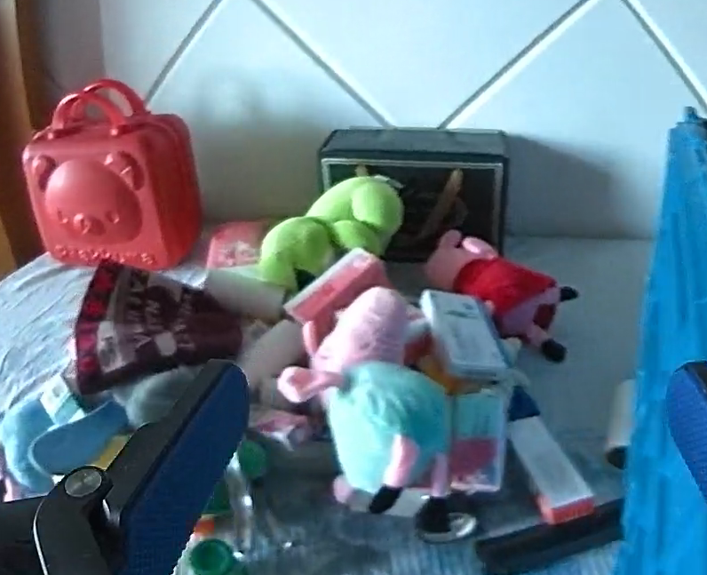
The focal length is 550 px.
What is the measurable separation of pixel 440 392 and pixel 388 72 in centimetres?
56.5

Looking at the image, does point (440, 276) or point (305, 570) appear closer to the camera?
point (305, 570)

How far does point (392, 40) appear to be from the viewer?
0.777 m

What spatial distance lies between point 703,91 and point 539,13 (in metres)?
0.305

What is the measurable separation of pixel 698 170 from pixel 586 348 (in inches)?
13.22

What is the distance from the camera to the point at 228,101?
885 millimetres

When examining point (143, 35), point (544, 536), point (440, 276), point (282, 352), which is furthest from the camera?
point (143, 35)

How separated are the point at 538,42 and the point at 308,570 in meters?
0.753

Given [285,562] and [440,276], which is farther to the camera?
[440,276]

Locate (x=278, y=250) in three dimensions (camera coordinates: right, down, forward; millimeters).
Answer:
(-89, -42, 641)

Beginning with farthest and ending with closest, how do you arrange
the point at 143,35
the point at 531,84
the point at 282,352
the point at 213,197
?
1. the point at 213,197
2. the point at 143,35
3. the point at 531,84
4. the point at 282,352

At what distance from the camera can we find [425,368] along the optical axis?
21.89 inches

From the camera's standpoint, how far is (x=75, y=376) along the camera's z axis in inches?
17.72

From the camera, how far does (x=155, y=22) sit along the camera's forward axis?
833 millimetres

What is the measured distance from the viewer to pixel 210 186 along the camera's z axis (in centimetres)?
97.8

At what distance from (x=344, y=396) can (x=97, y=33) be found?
2.737 ft

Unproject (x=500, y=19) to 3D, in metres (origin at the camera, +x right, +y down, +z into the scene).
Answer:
(0.210, -0.399, 0.724)

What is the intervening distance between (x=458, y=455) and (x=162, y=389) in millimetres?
254

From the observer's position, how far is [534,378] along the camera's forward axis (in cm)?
60.1

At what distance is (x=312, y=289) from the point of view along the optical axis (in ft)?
2.030

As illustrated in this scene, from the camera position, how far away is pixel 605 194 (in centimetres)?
83.7

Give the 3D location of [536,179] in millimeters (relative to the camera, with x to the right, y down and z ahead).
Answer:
(300, -175, 850)

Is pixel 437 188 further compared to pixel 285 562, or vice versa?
pixel 437 188
